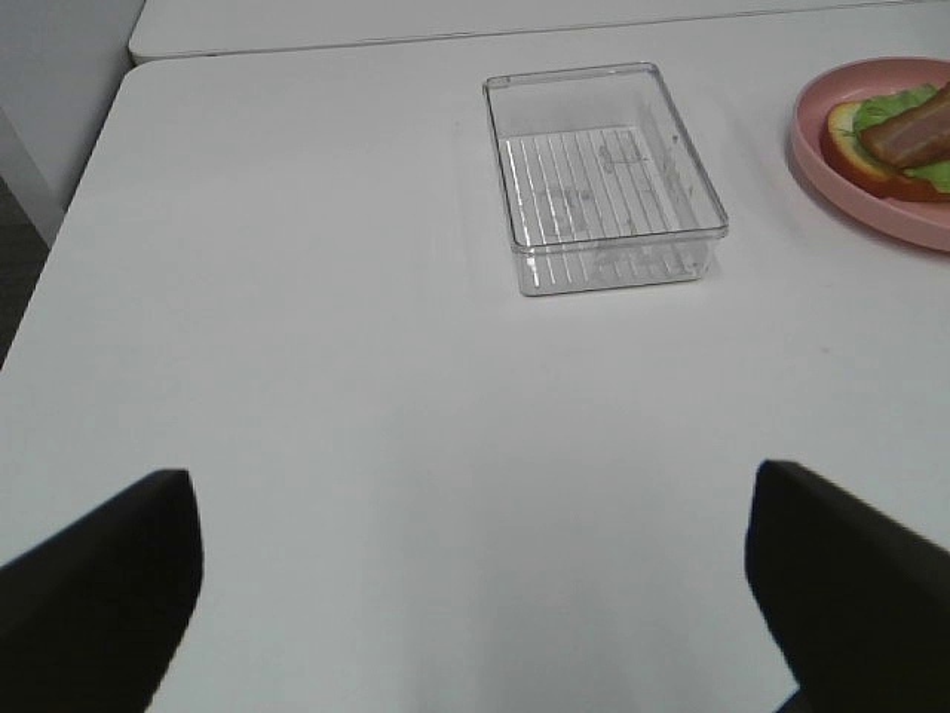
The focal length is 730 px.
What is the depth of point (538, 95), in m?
0.570
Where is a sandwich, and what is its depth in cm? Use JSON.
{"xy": [897, 141], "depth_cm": 50.7}
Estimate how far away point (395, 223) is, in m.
0.530
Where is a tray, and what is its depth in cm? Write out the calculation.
Location: (603, 177)
Edges: (503, 193), (701, 161)
Size in the image = sqrt((701 - 503)^2 + (193 - 161)^2) = 201 px
Actual size: about 14.0 cm
Depth = focal length * actual size / size in the image = 730 * 14.0 / 201 = 50.8 cm
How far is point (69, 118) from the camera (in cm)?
58.6
